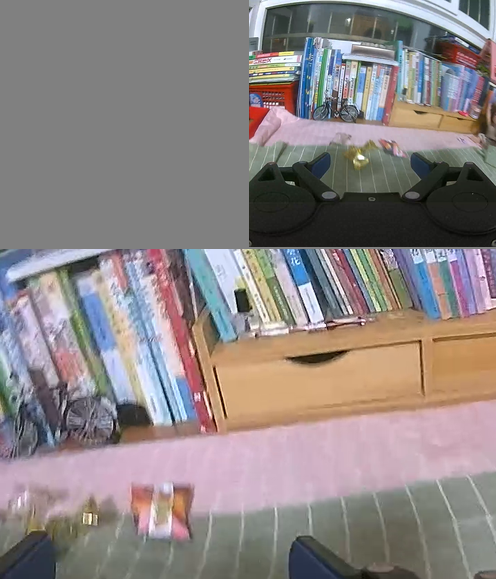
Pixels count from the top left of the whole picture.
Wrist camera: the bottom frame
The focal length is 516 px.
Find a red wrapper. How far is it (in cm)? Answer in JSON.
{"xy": [161, 509], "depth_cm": 44.6}
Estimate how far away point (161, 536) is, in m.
0.446
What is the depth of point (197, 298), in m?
0.570
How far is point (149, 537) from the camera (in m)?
0.448
